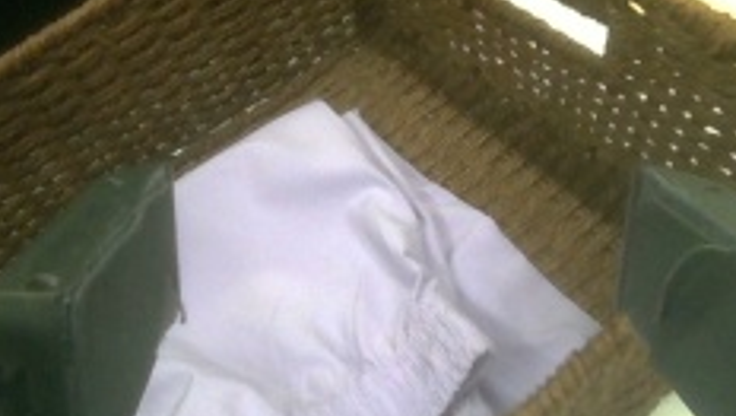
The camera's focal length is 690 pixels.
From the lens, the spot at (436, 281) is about 294 millimeters away.
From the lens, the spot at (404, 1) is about 388 millimeters away.
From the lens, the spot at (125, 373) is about 77 millimeters away.
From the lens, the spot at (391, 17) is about 409 millimeters away.
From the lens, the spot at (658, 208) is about 90 millimeters away.
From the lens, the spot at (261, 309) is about 316 millimeters away.
